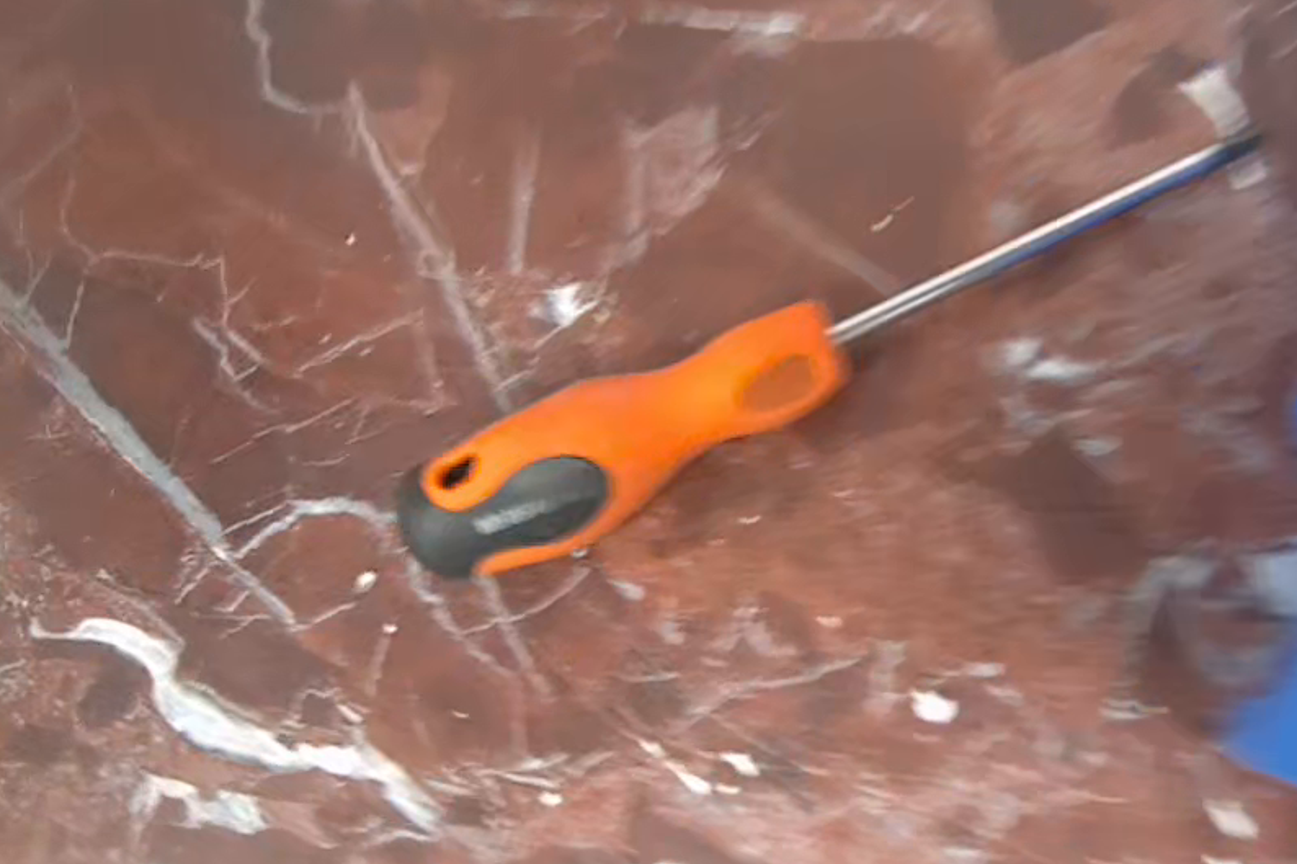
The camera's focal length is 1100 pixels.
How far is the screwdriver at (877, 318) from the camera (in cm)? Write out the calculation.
Real size ≈ 19.8 cm
Edge pixels: (412, 551), (1253, 131)
Size in pixels = √((1253 − 412)² + (551 − 131)²) = 940 px
Distance = focal length × real size ÷ size in pixels = 1100 × 19.8 ÷ 940 = 23.2 cm
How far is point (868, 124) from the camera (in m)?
0.26
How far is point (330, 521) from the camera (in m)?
0.27
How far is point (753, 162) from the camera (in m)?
0.27
